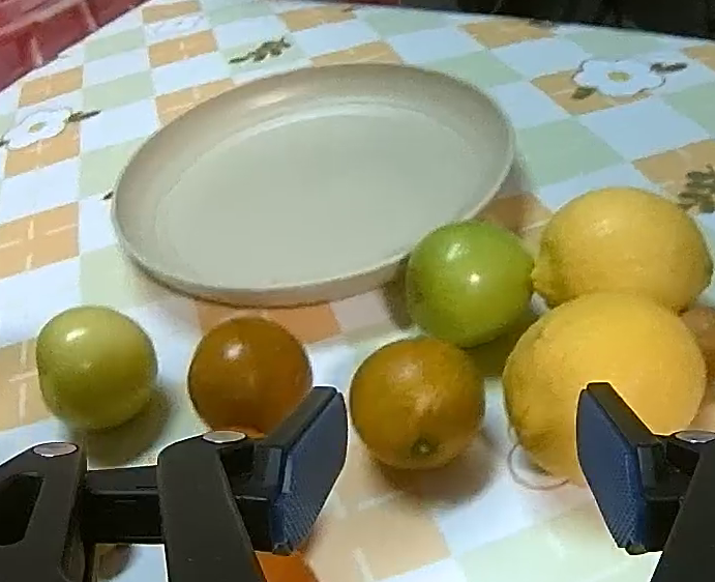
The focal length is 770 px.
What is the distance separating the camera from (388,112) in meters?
0.42

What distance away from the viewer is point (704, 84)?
41.8 centimetres

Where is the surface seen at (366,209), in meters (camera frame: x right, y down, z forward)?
(0.004, -0.038, 0.363)

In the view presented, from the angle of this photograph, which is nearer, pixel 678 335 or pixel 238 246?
pixel 678 335

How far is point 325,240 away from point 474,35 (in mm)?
243

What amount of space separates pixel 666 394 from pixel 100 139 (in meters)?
0.39

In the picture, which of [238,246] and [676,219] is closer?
[676,219]

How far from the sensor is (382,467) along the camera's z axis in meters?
0.26

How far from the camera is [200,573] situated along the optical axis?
0.232 feet

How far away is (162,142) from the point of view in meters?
0.41

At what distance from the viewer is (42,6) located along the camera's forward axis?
3.132 ft

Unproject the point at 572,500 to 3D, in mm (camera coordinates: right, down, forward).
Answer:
(67, 68, 234)

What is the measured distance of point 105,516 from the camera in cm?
9.5

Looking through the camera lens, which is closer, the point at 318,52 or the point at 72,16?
the point at 318,52

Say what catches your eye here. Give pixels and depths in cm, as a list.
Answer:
- lemons (627,360): 21.0 cm

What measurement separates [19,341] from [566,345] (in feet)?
0.82

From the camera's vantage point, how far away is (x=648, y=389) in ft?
0.68

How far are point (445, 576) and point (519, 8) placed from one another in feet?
4.35
